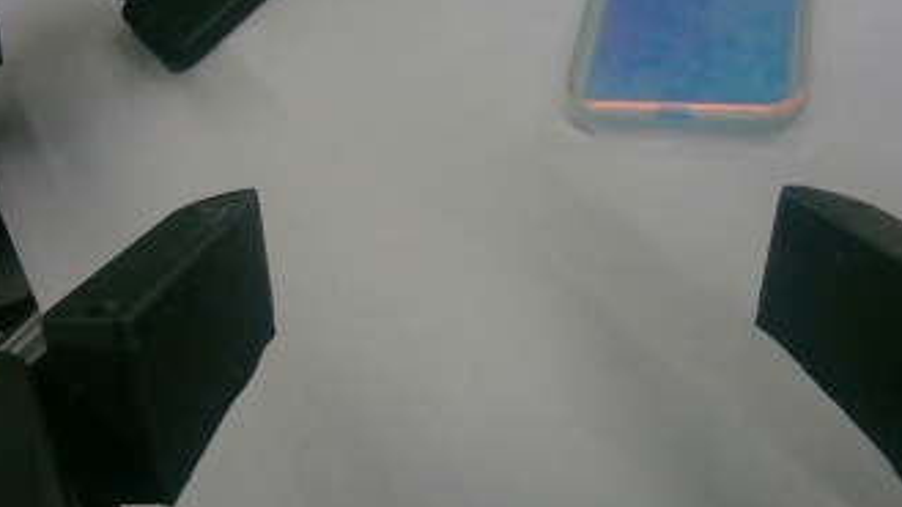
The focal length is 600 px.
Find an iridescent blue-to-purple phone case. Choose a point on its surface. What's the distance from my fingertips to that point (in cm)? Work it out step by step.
Where the fingertips would meet: at (520, 264), depth ≈ 11.2 cm
Iridescent blue-to-purple phone case: at (689, 50), depth ≈ 20.4 cm
Forward = object depth - fingertip depth = 20.4 - 11.2 = 9.2 cm
Right of the fingertips ≈ 6.5 cm
Down from the fingertips ≈ -6.8 cm
Total distance = √(forward² + right² + down²) = √(9.2² + 6.5² + (-6.8)²) = 13.2 cm
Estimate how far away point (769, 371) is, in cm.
15.0
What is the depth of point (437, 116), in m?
0.23
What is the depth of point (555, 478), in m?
0.15
